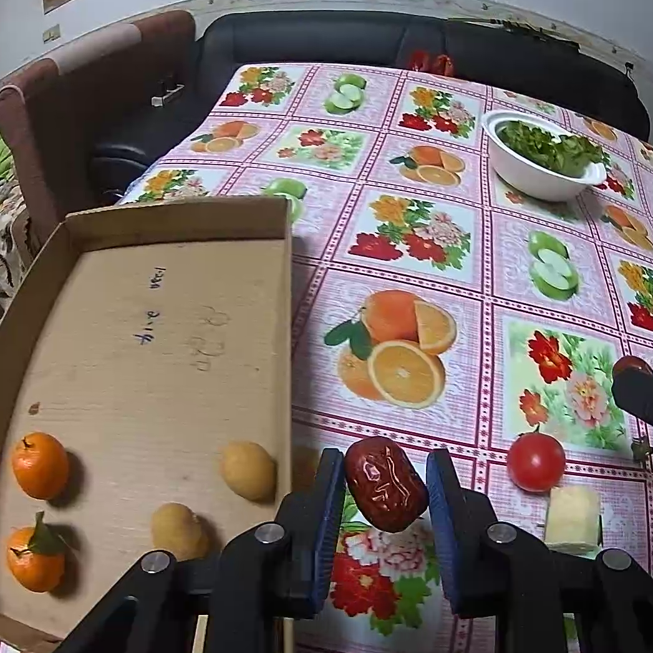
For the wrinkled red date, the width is 21 mm.
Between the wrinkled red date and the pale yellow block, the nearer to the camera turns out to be the wrinkled red date.
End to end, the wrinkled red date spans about 31 mm.
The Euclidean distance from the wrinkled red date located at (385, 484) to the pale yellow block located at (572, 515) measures 110 mm.
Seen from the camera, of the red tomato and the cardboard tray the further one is the cardboard tray.
